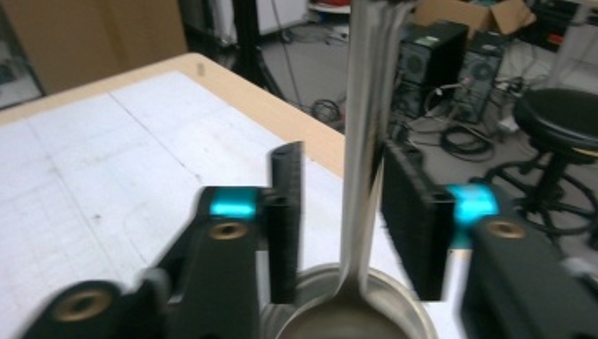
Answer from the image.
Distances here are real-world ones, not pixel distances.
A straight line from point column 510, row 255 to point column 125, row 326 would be 6 cm long.
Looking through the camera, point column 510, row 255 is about 6 cm away.
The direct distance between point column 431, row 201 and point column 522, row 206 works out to 128 cm.
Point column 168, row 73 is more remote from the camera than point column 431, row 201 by 62 cm.
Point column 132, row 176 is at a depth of 46 cm.
